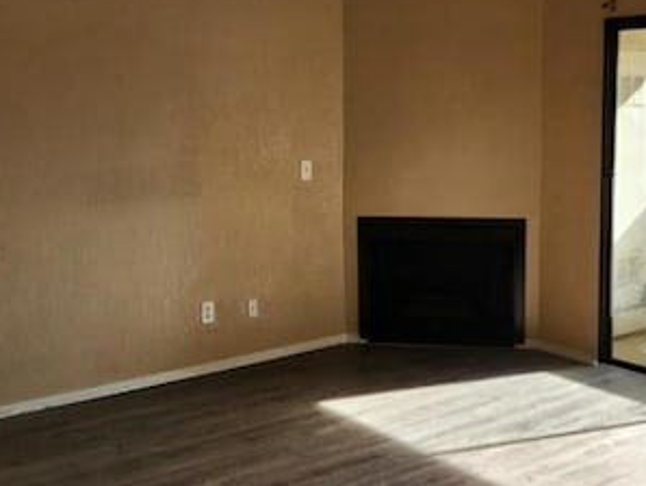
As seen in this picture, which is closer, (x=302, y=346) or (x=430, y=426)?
(x=430, y=426)

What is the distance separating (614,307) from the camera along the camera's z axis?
18.5 ft

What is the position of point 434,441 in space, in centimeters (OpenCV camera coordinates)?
(52, 92, 439)

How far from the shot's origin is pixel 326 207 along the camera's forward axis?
5.80 meters

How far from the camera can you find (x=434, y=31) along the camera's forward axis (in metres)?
5.70

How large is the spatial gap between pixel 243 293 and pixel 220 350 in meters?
0.36

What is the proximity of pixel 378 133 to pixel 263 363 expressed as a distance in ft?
5.27

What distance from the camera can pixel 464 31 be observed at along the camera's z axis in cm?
571

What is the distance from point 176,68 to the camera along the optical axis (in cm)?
502

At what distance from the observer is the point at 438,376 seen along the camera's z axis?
538 centimetres

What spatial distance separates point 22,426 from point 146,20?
2.20 m

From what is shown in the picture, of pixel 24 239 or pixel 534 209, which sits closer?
pixel 24 239

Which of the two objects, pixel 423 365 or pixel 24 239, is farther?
pixel 423 365

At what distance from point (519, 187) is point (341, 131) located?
119 cm

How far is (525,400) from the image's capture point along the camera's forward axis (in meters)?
4.97

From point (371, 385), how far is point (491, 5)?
246 cm

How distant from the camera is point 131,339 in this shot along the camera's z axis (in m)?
5.07

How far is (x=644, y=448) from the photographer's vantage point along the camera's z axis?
4325mm

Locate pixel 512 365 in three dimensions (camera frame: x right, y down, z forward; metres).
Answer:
(1.14, 0.73, 5.61)

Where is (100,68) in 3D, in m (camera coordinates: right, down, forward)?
(-1.18, -0.92, 4.74)

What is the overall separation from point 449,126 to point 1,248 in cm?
283
